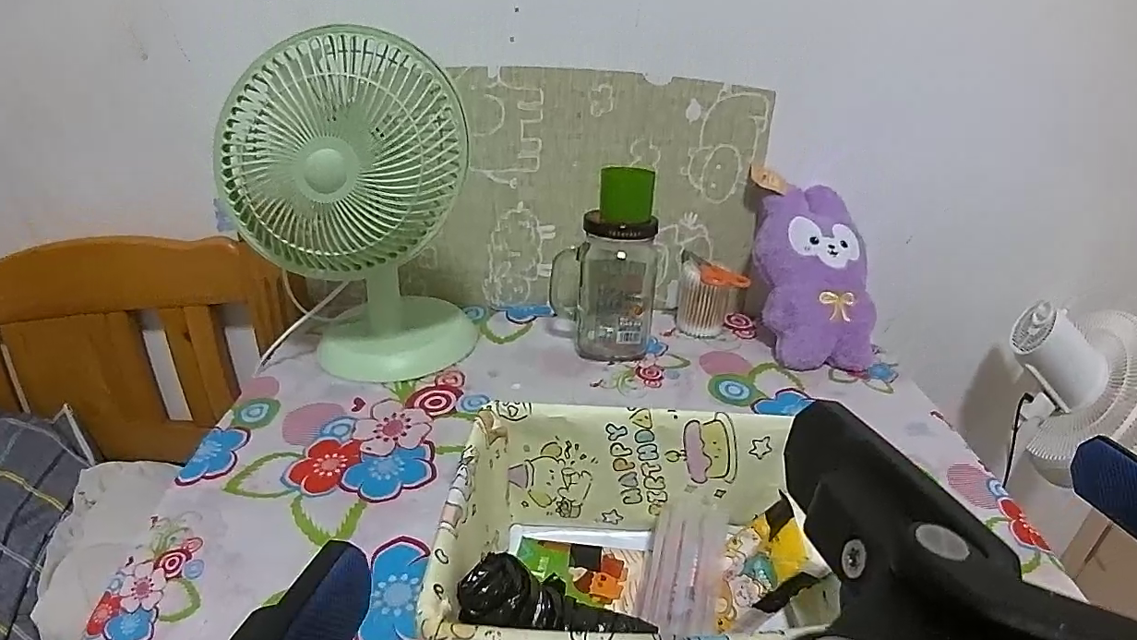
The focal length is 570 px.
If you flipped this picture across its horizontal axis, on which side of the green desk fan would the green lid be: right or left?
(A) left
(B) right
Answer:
B
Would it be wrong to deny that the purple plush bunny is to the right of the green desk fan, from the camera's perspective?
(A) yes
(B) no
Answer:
A
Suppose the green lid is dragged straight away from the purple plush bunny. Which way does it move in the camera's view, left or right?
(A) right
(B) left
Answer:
B
